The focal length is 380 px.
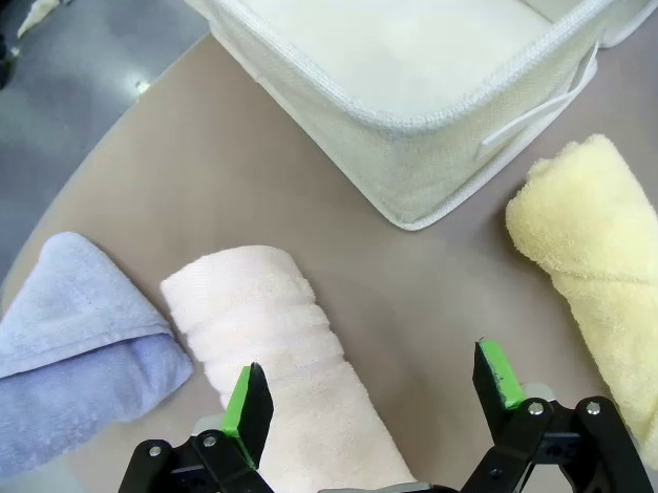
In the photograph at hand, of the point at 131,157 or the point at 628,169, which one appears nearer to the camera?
the point at 628,169

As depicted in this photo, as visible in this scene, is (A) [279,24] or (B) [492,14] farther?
(A) [279,24]

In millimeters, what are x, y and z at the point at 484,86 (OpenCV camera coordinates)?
(50, -52, 108)

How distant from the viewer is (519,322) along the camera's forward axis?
0.225 m

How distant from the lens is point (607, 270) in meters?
0.150

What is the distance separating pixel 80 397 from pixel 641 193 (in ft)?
1.099

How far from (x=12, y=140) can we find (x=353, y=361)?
2.645 metres

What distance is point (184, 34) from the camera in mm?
1455

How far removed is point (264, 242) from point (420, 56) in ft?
0.598

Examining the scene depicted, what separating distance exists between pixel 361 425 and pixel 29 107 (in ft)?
8.640

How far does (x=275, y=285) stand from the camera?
0.202 m

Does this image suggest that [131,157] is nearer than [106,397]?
No

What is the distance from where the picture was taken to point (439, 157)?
145mm

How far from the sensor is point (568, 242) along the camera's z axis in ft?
0.534

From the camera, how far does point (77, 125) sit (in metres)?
1.553

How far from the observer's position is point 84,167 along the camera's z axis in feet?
1.082

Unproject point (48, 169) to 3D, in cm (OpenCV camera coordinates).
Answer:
(-145.6, -40.7, 157.2)

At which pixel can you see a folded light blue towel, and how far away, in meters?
[66,351], 0.183 meters
